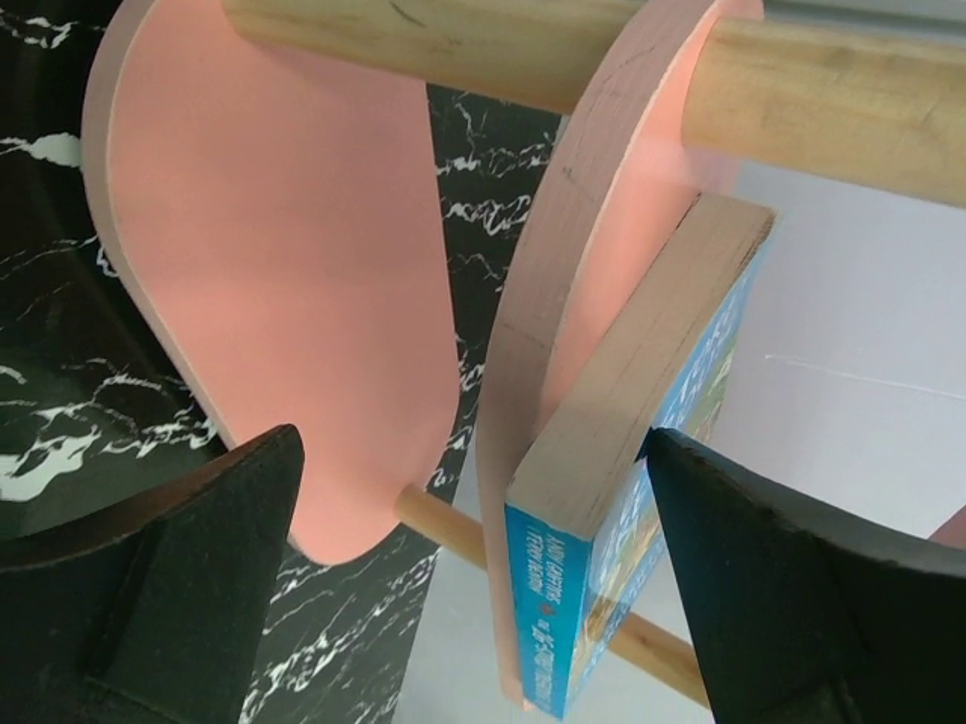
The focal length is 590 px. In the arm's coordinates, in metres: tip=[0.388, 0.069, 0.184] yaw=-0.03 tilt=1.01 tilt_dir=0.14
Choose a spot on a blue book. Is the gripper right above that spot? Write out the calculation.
Blue book: pixel (584, 539)
Where the gripper would land: (121, 266)
Offset right in the image ~ -0.013 m (measured in the arm's xy plane; from this camera angle, the point appears right of the landing spot)
Offset up in the image ~ 0.007 m (measured in the arm's xy plane; from this camera angle, the point appears below the landing spot)
Image right, in the arm's axes = (cos(yaw), sin(yaw)) = (cos(-0.03), sin(-0.03)) = (1.000, -0.030)
Image up, in the arm's axes = (-sin(yaw), cos(yaw)) = (0.030, 1.000)
Move = offset right * image right + offset up * image up = -0.013 * (1.000, -0.030) + 0.007 * (0.030, 1.000) = (-0.013, 0.007) m
New position = tip + move = (0.388, 0.069) + (-0.013, 0.007) = (0.375, 0.076) m
Distance to move = sqrt((-0.013)**2 + 0.007**2) = 0.015 m
Lined up (within 0.02 m)? 0.015 < 0.02, so yes
